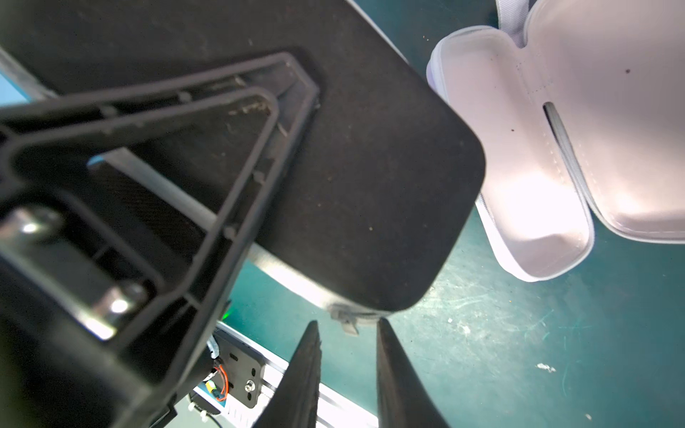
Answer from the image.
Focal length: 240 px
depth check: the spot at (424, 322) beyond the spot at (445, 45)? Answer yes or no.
yes
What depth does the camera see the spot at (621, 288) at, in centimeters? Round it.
18 cm
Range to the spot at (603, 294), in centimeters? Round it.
19 cm
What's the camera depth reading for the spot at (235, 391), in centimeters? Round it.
33 cm
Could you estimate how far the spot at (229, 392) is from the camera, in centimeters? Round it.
33 cm
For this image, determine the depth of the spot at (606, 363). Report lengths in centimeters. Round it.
19 cm
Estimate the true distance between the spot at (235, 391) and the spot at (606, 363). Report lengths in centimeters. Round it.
40 cm
